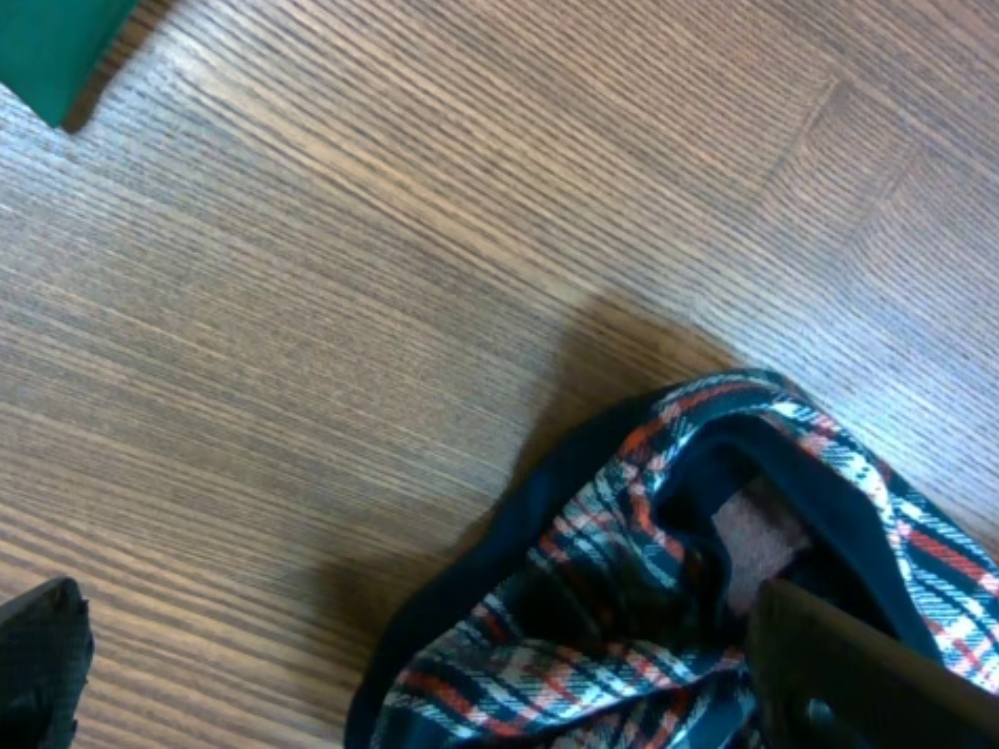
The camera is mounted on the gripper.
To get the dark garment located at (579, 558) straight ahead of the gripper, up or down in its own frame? down
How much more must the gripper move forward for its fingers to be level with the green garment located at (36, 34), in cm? 9.2
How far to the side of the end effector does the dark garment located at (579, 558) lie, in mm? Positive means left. -45
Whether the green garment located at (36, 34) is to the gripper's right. no
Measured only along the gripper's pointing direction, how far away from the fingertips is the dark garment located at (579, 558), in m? 0.082
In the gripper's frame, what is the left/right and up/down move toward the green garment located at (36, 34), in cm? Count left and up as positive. (8.3, 7.3)
